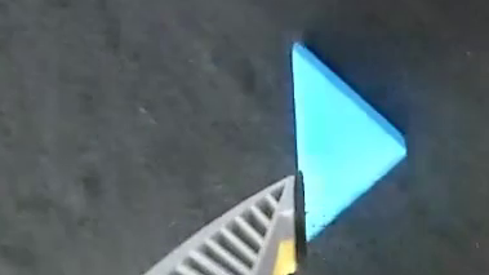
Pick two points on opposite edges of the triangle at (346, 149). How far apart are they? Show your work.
True span ≈ 2.3 cm
Edge pixels: (295, 151), (406, 148)
Apparent span = √((406 - 295)² + (151 - 148)²) = 111 px
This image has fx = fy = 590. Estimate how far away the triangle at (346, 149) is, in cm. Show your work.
Distance = focal length × true span / apparent span = 590 × 2.3 / 111 = 12.2 cm
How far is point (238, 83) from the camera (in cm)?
12.5
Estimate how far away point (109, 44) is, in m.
0.120
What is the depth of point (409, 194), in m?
0.137
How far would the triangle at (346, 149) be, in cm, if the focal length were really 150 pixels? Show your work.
Distance = focal length × true span / apparent span = 150 × 2.3 / 111 = 3.1 cm
